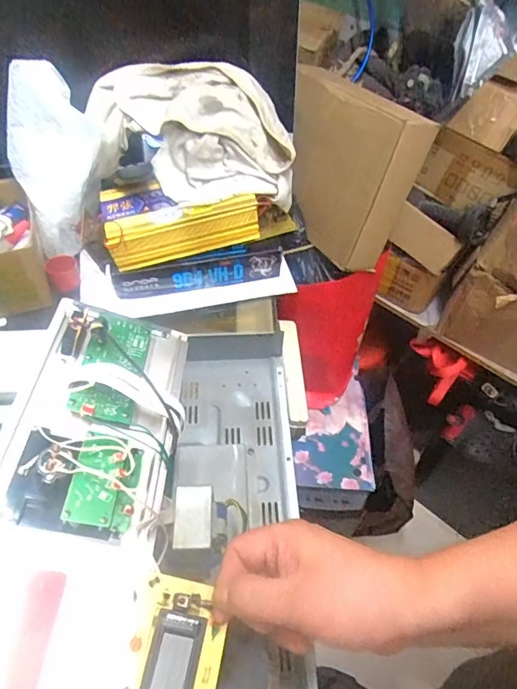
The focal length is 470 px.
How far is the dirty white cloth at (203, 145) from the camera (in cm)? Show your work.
Endpoints: (98, 153), (296, 153)
Physical size ≈ 28.7 cm
Size in pixels = 296 − 98 = 198 px
Depth = focal length × physical size / size in pixels = 470 × 28.7 / 198 = 68.1 cm
